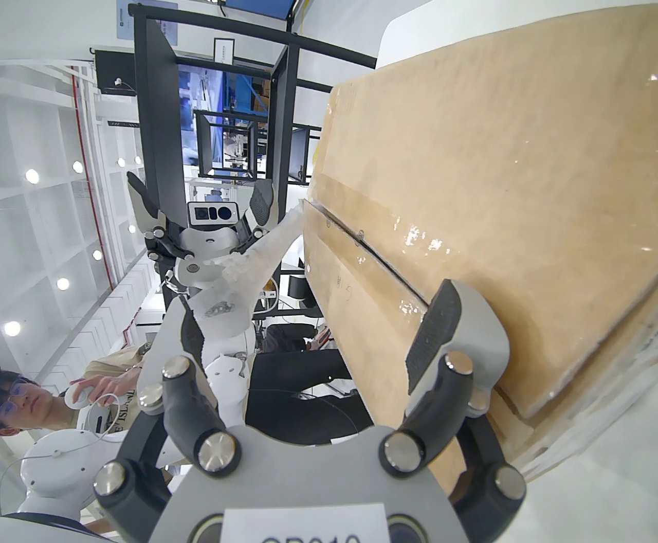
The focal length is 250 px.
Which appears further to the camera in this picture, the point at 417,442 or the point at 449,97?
the point at 449,97

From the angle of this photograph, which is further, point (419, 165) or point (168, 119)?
point (168, 119)

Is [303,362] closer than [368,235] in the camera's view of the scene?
No

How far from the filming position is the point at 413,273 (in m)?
0.13

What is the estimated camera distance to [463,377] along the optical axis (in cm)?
6.8

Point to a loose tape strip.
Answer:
(273,242)

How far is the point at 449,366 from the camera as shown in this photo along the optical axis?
69 mm

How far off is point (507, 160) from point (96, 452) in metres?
0.64

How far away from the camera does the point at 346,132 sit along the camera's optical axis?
0.705ft

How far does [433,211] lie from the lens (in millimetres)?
118

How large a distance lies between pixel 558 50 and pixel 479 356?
0.318ft

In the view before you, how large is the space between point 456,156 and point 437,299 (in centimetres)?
6.4

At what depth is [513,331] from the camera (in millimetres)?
82

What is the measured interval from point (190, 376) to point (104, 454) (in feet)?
1.76

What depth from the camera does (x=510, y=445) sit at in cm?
8.1

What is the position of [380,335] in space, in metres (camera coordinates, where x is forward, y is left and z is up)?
(0.163, -0.039, -0.047)

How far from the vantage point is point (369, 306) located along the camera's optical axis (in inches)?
6.95

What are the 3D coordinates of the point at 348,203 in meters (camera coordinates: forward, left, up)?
(0.209, -0.023, 0.051)
